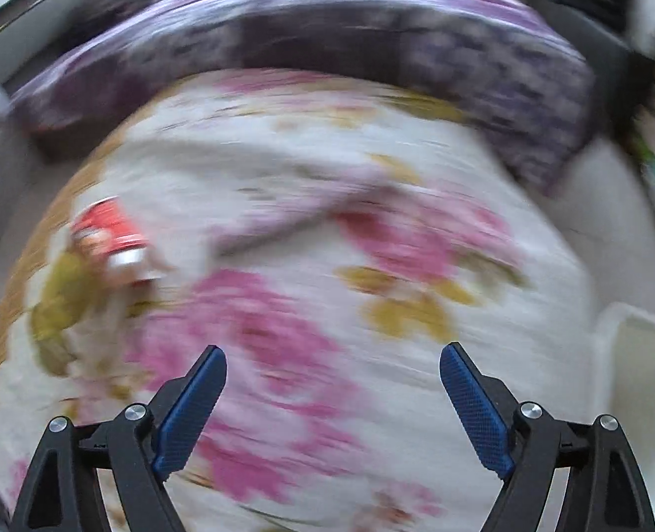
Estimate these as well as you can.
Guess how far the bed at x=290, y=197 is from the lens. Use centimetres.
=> 24.2 cm
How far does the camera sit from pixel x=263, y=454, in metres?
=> 0.154 m
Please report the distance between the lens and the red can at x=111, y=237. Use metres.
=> 0.184 m
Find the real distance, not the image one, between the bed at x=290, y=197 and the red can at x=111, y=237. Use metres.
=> 0.145 m
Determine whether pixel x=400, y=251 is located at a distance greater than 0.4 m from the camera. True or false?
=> False
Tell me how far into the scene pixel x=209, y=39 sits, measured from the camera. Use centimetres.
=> 36.4 cm
